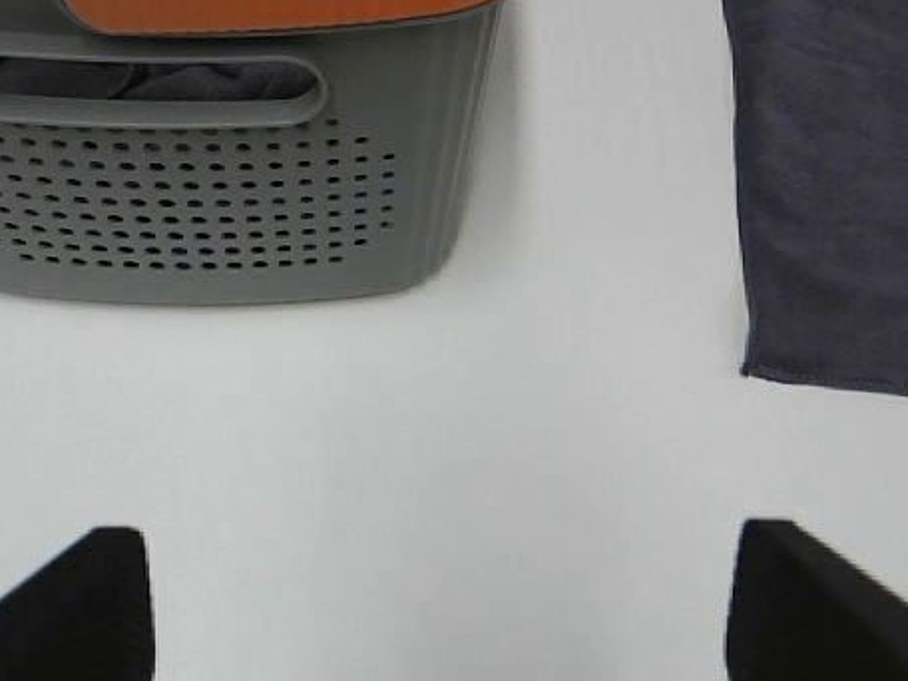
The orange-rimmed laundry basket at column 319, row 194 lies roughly 265 mm from the fingertips.
